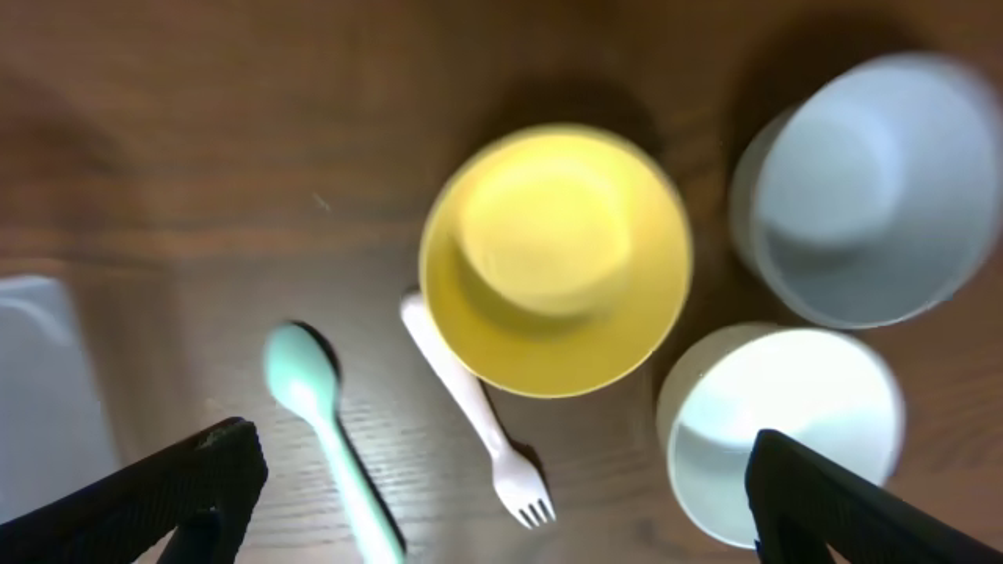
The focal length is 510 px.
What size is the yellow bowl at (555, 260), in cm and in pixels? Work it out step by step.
True span ≈ 12.1 cm
Edges: (459, 357), (653, 163)
Apparent span = sqrt((653 - 459)^2 + (357 - 163)^2) = 274 px
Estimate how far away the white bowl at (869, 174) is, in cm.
24.4
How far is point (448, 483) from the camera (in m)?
0.29
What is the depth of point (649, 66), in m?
0.25
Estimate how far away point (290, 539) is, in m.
0.29
